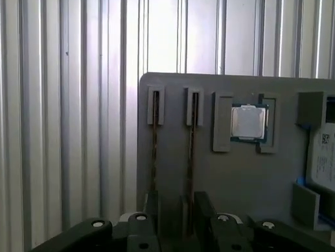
Tell me how far into the scene the ram at pixel 192,149 sits, measured from the camera. Round it.
I'd estimate 26 centimetres.
Which one is closer to the lens, the point at 216,218 or the gray fixture plate at pixel 171,91, in this image?
The point at 216,218 is closer.
The point at 156,247 — depth? Round it.
I'd say 9 centimetres.
Between the processor chip at pixel 249,123 and the gray fixture plate at pixel 171,91, how far is it? Round it.
About 8 centimetres.
